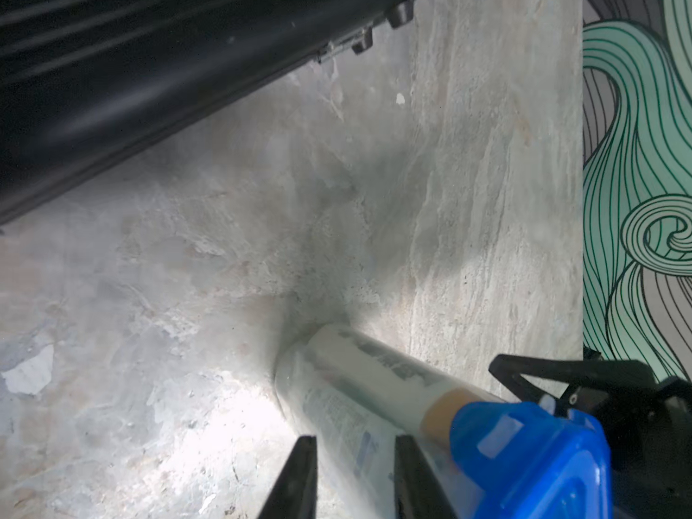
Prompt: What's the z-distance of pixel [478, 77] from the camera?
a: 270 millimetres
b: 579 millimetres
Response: a: 270 millimetres

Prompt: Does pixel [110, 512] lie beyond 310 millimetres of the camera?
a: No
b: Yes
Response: a: No

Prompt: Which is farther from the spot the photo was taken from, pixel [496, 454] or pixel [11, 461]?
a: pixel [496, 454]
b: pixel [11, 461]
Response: b: pixel [11, 461]

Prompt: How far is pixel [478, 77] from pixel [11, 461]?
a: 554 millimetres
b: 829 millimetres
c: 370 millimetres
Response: c: 370 millimetres

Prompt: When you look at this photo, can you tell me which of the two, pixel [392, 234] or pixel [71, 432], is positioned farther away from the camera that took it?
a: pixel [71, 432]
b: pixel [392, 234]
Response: b: pixel [392, 234]

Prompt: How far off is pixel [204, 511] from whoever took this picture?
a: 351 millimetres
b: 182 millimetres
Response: b: 182 millimetres

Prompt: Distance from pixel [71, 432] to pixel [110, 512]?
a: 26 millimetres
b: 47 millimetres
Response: b: 47 millimetres

